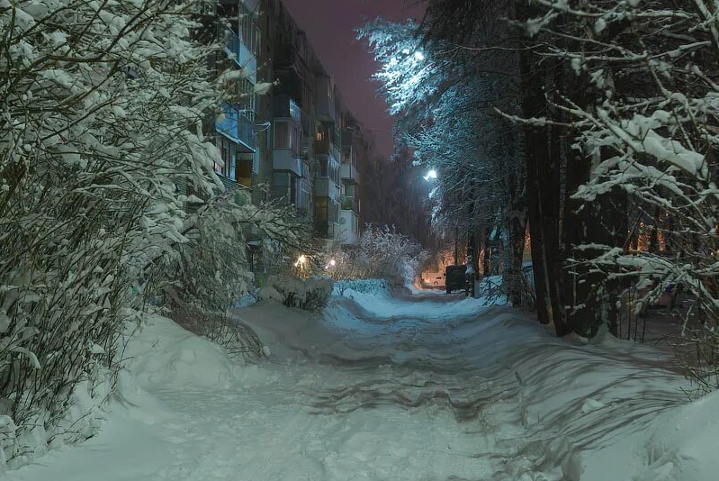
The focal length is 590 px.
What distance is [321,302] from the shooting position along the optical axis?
629 inches

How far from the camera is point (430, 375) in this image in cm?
919

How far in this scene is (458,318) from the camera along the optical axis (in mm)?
19618

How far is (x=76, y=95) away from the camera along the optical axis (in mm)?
3409

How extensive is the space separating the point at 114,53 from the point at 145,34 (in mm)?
347

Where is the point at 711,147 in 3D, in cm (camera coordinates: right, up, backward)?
(250, 66, -425)

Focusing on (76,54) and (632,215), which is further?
(632,215)

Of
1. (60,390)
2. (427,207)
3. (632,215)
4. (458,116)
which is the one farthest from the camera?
(427,207)

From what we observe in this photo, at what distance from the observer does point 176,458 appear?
15.6 feet

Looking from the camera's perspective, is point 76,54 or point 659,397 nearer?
point 76,54

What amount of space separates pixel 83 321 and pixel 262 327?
24.2 feet

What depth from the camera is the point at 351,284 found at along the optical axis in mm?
25638

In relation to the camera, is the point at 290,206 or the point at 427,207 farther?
the point at 427,207

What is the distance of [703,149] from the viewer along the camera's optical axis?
5331mm

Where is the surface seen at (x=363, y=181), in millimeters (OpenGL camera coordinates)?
(413, 7057, -70782)

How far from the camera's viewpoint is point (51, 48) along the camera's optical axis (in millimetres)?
3409

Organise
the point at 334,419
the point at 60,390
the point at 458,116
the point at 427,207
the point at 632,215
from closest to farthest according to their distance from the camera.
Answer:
1. the point at 60,390
2. the point at 334,419
3. the point at 632,215
4. the point at 458,116
5. the point at 427,207

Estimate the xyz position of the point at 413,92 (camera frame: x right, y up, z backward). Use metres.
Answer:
(1.28, 3.52, -14.12)

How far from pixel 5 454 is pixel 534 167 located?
1059 cm

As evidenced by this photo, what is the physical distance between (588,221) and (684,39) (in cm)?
344

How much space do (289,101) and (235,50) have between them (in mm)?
8436

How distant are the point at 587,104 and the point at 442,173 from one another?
10329mm

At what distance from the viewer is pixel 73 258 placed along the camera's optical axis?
4467 mm
